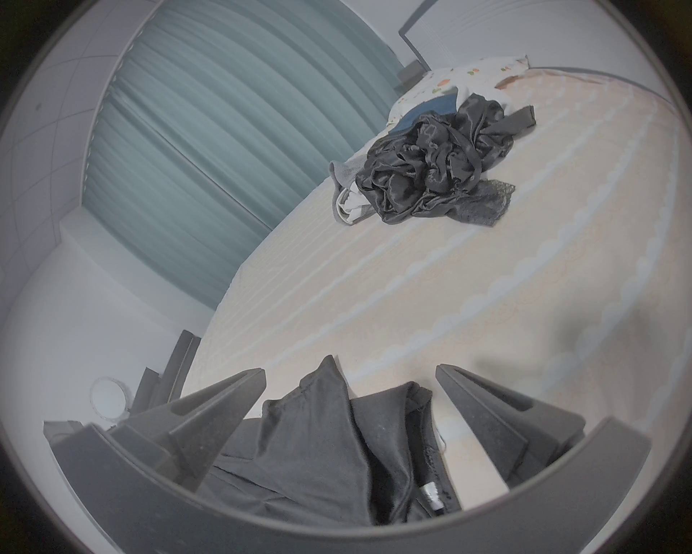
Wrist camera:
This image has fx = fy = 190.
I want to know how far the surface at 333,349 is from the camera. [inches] Somewhere near 8.7 inches.
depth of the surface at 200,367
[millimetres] The surface at 200,367 sits about 646 millimetres away.
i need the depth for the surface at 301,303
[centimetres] About 34.3 centimetres from the camera.
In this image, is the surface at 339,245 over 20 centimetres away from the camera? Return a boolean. true
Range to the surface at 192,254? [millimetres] Maybe 1719 millimetres.
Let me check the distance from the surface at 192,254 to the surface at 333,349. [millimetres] roughly 2297 millimetres
